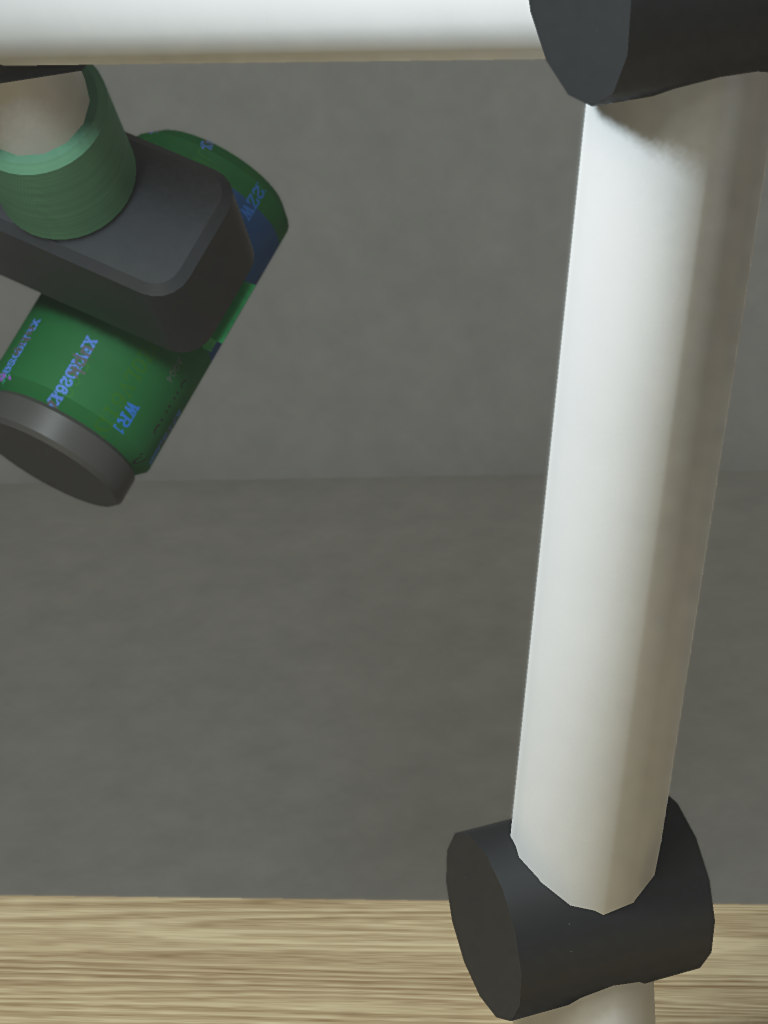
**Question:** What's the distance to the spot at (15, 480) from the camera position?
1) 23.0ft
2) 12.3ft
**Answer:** 2

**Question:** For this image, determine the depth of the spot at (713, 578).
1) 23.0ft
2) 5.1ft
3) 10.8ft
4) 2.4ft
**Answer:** 3

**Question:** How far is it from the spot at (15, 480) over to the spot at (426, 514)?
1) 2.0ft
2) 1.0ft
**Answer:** 1

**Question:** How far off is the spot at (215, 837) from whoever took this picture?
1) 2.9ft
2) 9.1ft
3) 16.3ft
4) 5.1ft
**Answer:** 2

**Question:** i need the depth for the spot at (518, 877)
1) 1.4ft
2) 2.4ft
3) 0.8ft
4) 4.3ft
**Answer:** 2

